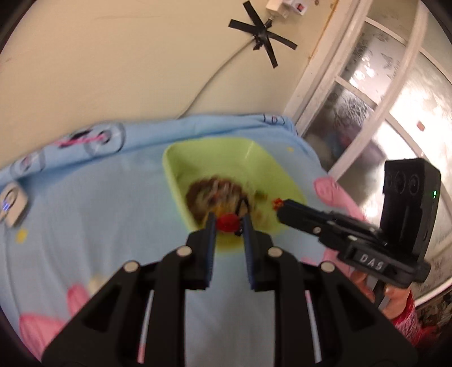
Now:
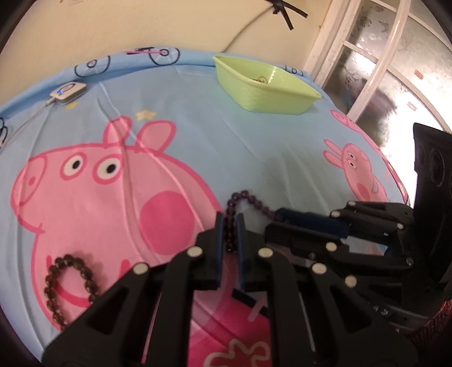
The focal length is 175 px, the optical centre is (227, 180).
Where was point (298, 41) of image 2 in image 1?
[282, 78]
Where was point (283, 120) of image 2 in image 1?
hidden
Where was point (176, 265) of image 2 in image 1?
on the gripper
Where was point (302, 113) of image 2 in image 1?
hidden
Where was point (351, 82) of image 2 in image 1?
[339, 127]
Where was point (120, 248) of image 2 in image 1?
out of view
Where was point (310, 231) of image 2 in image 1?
moved
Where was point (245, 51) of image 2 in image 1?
[214, 105]
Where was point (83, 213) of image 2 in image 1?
out of view
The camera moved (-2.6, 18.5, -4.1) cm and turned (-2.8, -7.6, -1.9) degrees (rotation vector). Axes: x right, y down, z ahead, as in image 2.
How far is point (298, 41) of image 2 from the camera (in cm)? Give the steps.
Match in image 1: (282, 78)
Lens distortion: too large to triangulate
Depth ≈ 43.1 cm
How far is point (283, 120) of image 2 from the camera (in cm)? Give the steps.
Match in image 1: hidden, so can't triangulate
Depth ≈ 25.9 cm
